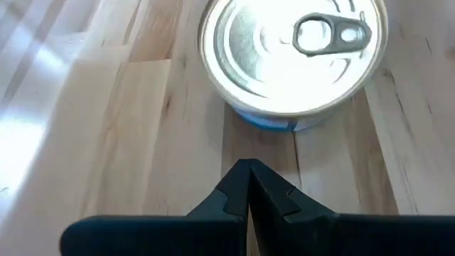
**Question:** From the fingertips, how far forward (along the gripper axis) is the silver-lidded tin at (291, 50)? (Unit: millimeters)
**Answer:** 12 mm more.

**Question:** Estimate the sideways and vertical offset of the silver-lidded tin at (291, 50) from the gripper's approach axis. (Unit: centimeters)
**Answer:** You'd move 1.8 cm right and 5.4 cm up.

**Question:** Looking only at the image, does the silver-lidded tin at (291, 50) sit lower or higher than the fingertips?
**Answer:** The silver-lidded tin at (291, 50) is higher in the image.

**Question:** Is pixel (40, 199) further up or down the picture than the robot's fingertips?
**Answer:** In the picture, pixel (40, 199) appears further down.

